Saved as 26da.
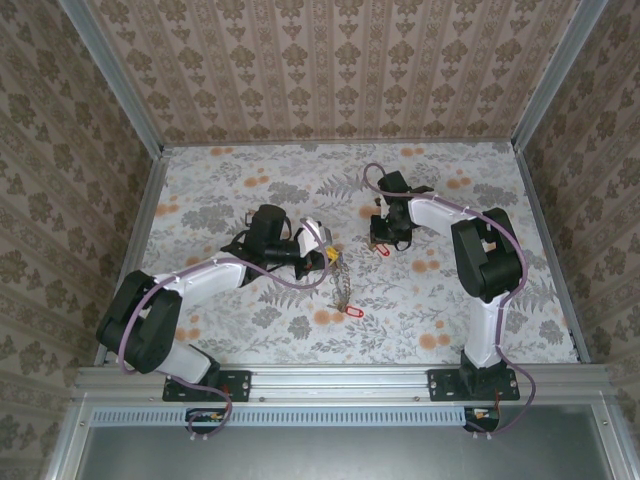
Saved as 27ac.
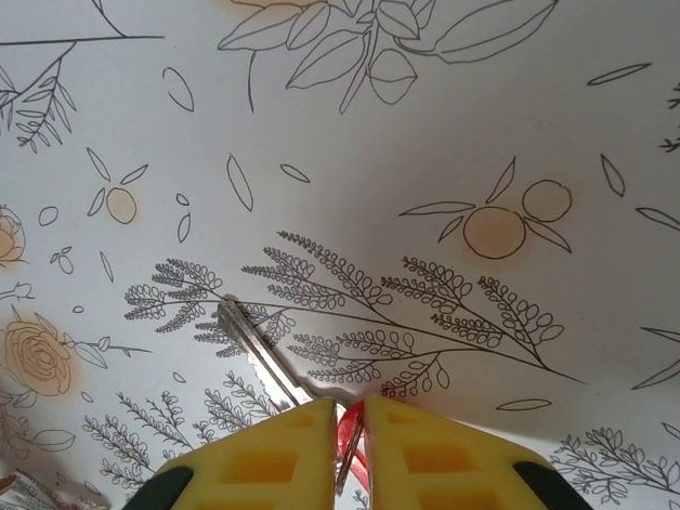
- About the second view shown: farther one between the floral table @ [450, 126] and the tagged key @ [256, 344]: tagged key
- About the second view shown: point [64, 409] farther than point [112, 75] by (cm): 3.8
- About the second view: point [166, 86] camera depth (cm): 9.5
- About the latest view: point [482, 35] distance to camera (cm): 7.4
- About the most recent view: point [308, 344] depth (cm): 10.2
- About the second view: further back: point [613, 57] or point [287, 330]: point [287, 330]
